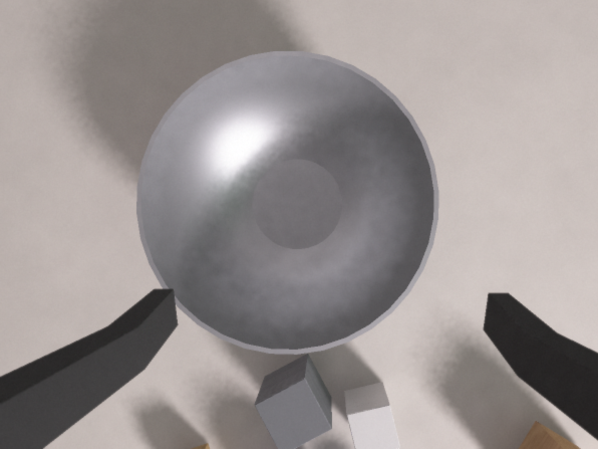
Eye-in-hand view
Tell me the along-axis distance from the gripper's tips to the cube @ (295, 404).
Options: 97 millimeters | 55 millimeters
97 millimeters
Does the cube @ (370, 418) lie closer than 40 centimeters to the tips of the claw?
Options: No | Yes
Yes
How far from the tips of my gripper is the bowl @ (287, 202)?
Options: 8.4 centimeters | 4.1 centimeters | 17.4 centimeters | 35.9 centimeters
17.4 centimeters
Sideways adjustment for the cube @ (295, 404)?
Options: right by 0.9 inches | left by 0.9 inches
left by 0.9 inches
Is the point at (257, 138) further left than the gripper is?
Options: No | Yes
Yes
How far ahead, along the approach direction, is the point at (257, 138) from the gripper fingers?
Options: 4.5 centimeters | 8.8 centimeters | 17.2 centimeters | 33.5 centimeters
17.2 centimeters
